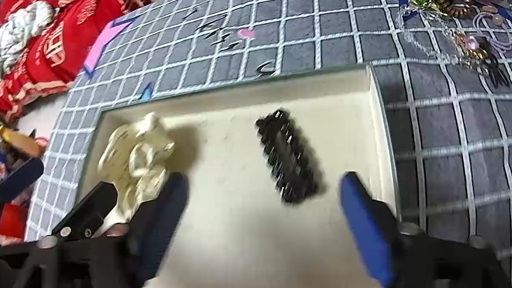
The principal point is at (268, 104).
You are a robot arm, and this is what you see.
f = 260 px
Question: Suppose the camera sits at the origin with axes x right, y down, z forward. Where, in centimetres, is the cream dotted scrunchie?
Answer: (-10.5, 4.0, 21.0)

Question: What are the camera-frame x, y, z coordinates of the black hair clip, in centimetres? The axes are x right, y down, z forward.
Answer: (2.0, 3.9, 19.2)

